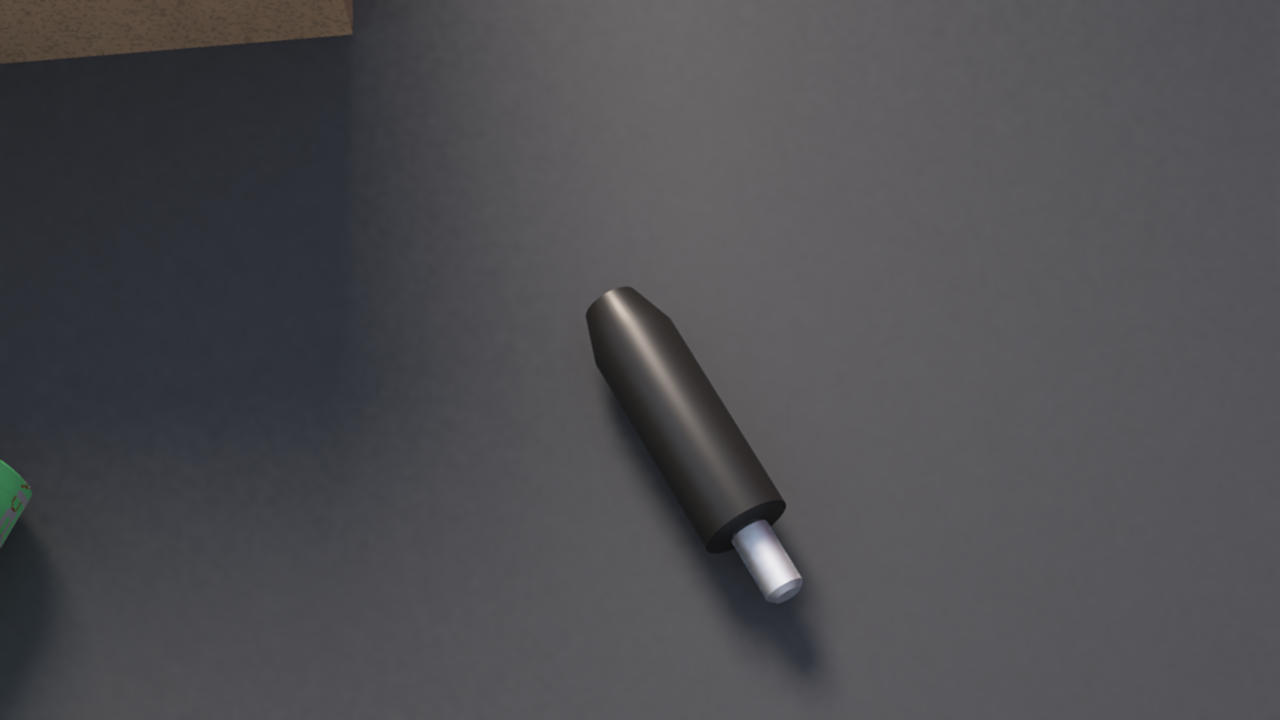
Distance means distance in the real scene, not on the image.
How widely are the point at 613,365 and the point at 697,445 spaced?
0.02 m

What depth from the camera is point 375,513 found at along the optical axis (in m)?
0.27

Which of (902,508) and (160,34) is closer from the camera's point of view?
(902,508)

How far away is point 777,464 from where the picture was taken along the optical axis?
0.27m

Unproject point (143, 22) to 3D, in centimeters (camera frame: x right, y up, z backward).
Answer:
(-7.7, 5.2, -29.7)

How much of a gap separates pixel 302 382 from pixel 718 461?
64 mm

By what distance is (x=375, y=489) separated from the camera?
0.884 ft

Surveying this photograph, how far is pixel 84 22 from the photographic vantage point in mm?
296

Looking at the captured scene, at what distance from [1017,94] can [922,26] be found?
0.02 metres

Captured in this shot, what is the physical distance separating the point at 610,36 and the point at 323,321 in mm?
65

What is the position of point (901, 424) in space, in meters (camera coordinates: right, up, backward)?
(0.037, -0.009, -0.271)

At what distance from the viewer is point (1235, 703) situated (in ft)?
0.82

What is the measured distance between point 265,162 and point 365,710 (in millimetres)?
88

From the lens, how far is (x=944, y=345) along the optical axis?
0.905ft

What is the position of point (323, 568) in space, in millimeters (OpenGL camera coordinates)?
(-44, -29, -264)

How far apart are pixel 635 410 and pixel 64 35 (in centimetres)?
11.2

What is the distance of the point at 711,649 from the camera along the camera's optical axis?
257 millimetres

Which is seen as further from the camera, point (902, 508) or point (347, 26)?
point (347, 26)

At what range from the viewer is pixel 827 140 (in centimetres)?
29.2

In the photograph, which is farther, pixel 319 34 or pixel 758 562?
pixel 319 34

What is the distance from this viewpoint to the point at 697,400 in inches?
10.24
